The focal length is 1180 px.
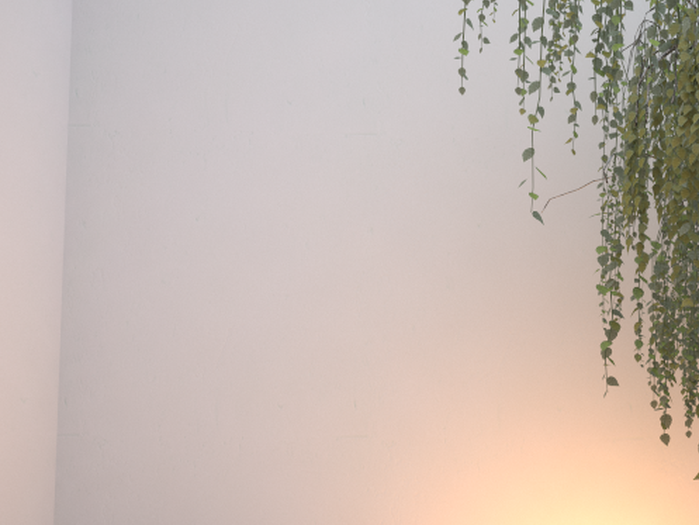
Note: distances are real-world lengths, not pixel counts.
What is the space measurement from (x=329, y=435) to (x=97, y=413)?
0.64 metres

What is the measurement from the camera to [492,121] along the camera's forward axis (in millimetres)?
3662

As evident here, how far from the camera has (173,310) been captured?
3.78m

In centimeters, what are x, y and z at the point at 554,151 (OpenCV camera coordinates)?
(57, -34, 360)

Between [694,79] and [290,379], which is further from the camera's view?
[290,379]

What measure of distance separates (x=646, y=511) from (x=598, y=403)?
13.8 inches

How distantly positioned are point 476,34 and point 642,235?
1.40 metres

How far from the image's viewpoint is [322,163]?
3755 millimetres

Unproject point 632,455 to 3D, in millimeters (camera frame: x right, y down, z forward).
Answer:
(777, 542, 3391)

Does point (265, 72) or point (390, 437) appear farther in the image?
point (265, 72)

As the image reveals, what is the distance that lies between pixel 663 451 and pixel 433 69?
4.30 ft

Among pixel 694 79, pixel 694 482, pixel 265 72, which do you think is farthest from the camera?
pixel 265 72

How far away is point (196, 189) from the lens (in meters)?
3.83

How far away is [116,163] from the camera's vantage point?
3891 millimetres

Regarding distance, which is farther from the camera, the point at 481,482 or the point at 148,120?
the point at 148,120

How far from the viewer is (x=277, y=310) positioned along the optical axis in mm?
3711

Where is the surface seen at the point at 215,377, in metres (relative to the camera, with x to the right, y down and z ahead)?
(-0.36, 0.34, 3.72)

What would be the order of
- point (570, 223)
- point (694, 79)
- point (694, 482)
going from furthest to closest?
point (570, 223) > point (694, 482) > point (694, 79)

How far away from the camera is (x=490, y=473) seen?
348 cm

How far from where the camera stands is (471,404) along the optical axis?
3530mm

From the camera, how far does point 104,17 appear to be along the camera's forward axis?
3973 mm

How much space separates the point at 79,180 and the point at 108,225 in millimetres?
152

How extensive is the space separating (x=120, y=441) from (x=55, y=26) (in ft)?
3.81
